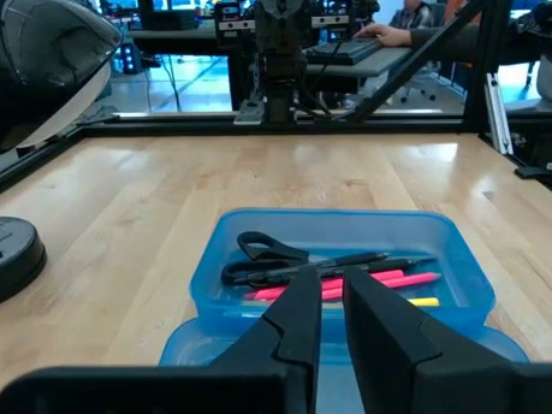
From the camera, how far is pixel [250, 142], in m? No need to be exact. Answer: 0.69 m
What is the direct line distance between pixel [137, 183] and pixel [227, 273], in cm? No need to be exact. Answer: 27 cm
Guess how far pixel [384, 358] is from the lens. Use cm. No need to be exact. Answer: 7 cm
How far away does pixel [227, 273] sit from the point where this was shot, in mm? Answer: 341 mm
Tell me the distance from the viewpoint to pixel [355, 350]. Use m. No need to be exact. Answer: 0.09 m
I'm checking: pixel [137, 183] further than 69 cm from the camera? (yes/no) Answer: No
